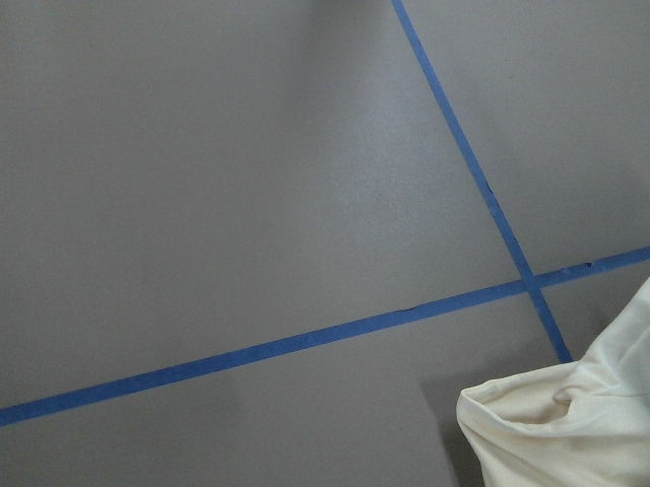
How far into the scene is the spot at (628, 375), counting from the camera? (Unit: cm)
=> 30.3
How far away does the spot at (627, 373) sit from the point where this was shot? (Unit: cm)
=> 30.3
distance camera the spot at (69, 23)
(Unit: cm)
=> 40.0
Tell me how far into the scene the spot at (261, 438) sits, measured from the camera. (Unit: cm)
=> 28.4
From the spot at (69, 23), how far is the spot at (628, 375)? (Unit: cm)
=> 50.5
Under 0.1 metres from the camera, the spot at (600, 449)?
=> No.
